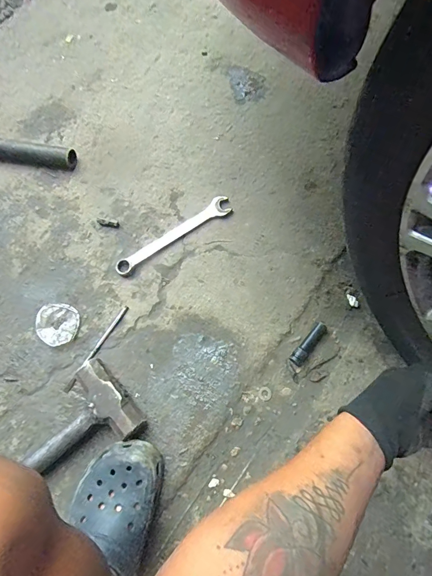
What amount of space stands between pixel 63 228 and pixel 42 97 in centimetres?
30.2

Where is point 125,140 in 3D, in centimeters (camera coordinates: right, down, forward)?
(-17.3, -28.3, 67.0)

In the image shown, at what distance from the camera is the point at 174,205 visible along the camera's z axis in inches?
24.75

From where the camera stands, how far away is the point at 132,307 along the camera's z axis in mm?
589

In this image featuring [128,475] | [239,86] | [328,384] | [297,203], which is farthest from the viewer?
[239,86]

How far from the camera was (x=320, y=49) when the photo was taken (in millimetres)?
260

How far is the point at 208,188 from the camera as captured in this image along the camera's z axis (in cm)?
63.2

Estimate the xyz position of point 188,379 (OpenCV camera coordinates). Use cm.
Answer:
(-4.3, 14.4, 54.8)

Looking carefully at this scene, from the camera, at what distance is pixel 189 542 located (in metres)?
0.231

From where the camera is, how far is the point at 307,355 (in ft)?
1.803

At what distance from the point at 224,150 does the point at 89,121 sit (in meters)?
0.279

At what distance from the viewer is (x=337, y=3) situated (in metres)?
0.243

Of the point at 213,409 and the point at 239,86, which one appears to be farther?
the point at 239,86

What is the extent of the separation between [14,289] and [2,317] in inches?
2.05

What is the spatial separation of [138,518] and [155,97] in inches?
28.08

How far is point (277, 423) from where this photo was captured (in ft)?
1.740

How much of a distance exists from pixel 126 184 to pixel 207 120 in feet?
0.650

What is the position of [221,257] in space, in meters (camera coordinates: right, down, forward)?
(0.010, -0.053, 0.601)

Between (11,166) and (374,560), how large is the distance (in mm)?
884

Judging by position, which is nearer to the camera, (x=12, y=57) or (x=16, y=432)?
(x=16, y=432)

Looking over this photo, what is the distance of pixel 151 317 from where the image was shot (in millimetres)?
583

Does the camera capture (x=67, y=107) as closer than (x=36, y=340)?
No

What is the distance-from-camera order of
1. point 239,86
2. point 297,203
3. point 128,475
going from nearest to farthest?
point 128,475, point 297,203, point 239,86
